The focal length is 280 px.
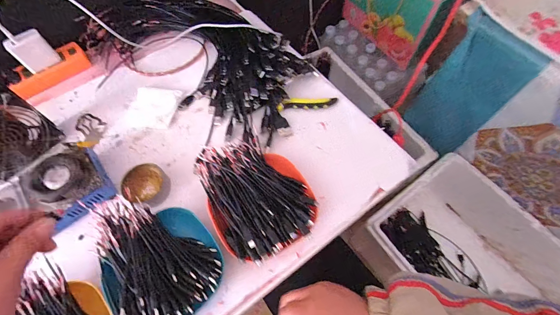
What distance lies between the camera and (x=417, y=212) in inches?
34.31

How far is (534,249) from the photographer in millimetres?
714

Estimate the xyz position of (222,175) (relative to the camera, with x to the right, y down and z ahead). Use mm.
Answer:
(-81, 25, 392)

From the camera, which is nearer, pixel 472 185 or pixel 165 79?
pixel 165 79

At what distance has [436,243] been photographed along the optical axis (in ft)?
2.636

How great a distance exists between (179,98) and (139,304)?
1.097 feet

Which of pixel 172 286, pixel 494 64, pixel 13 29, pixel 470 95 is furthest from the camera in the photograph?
pixel 470 95

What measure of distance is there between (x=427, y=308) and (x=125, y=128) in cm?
52.0

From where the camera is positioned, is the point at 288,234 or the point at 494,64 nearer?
the point at 288,234

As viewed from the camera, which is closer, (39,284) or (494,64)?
(39,284)

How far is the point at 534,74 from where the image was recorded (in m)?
0.509

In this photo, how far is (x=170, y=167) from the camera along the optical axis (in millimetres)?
454

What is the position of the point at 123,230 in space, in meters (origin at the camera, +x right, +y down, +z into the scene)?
(-0.198, 0.092, 0.357)

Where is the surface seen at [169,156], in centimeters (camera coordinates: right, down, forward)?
(-18.2, -0.1, 46.0)

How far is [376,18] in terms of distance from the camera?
0.863 m

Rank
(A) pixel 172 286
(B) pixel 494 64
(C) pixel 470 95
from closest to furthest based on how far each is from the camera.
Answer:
(A) pixel 172 286 < (B) pixel 494 64 < (C) pixel 470 95

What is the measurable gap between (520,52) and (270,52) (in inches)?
17.85

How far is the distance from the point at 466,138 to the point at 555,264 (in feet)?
1.190

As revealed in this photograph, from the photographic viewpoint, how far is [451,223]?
883 mm

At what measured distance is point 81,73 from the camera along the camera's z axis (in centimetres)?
54.0

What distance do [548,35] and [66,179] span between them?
832mm

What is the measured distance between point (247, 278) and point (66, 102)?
0.461m

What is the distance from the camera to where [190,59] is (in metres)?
0.558
